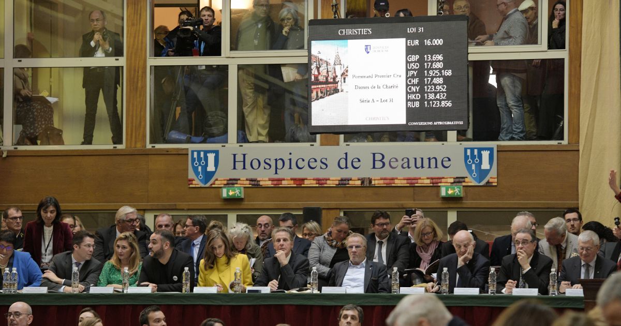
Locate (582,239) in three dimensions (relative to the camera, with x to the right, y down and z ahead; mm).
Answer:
(2357, 660, 15805)

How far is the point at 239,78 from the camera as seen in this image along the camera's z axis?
2422 centimetres

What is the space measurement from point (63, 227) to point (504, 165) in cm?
634

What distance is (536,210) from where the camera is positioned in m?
22.7

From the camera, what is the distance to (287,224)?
19.6 metres

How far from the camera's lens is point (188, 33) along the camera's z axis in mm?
23578

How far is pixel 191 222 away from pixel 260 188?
4.33 meters

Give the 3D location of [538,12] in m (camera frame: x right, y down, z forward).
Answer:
(2.90, -1.92, 23.28)

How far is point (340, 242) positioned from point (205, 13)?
6692 millimetres

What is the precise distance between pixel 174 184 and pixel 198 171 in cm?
38

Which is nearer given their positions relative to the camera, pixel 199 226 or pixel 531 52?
pixel 199 226

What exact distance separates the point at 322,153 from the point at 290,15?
78.3 inches

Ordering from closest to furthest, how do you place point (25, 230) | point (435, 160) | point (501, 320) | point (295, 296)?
point (501, 320)
point (295, 296)
point (25, 230)
point (435, 160)

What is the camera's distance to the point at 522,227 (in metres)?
17.0

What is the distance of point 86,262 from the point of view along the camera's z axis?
17.2 m

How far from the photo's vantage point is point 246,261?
16.9 metres

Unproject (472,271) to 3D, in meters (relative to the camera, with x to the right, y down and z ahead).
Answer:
(1.44, 0.97, 16.25)

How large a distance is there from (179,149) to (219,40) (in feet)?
5.37

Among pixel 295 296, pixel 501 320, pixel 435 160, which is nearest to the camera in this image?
pixel 501 320

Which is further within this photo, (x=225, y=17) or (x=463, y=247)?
(x=225, y=17)

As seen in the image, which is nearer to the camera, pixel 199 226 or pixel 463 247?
pixel 463 247

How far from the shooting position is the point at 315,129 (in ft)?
63.0

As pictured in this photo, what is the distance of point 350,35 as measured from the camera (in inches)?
749
